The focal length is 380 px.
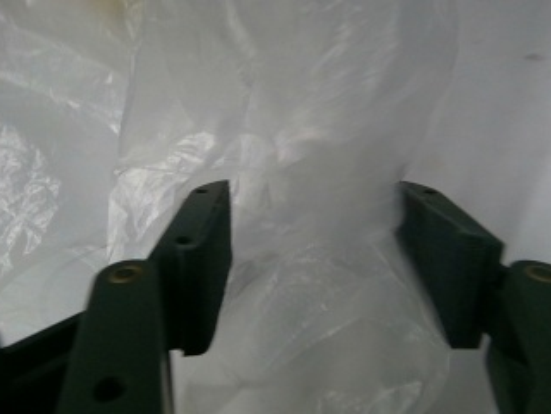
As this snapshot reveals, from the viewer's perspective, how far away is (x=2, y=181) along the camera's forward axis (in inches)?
7.97

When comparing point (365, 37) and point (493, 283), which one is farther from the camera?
point (365, 37)

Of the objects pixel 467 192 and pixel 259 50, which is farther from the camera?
pixel 259 50

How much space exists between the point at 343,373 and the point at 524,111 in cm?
10.7

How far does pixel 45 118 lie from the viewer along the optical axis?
0.208 m

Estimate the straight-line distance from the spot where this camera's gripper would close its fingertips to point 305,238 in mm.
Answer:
32

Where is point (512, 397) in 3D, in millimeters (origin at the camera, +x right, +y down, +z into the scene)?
(43, 35, 67)

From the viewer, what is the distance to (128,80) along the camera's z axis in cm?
19.9

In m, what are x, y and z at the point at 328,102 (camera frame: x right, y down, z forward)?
(0.022, -0.042, 0.152)

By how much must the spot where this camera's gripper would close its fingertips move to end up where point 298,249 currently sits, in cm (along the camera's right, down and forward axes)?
(-0.4, 0.9, 3.2)

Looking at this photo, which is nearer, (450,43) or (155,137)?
(450,43)

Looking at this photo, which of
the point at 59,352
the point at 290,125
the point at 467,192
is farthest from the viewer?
the point at 290,125

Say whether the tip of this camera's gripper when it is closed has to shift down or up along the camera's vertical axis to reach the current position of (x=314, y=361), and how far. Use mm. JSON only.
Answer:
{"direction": "down", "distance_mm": 45}

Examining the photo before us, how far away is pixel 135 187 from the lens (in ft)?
0.596

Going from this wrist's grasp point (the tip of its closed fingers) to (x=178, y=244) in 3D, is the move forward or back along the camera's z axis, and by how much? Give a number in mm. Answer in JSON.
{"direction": "back", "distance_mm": 35}

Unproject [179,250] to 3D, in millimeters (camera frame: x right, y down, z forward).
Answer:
(-19, 9, 76)

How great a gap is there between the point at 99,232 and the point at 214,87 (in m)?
0.091

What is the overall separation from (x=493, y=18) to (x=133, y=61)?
168 millimetres

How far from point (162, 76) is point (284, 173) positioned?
88 millimetres

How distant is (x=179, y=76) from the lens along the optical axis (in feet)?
0.616

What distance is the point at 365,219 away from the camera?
133 millimetres

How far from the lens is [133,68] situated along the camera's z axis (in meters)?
0.198

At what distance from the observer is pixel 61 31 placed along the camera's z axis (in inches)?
8.26

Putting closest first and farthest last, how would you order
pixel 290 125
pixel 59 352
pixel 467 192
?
pixel 59 352
pixel 467 192
pixel 290 125

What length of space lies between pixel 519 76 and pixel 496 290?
9.1cm

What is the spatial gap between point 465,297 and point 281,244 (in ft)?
0.263

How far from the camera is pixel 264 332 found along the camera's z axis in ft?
0.447
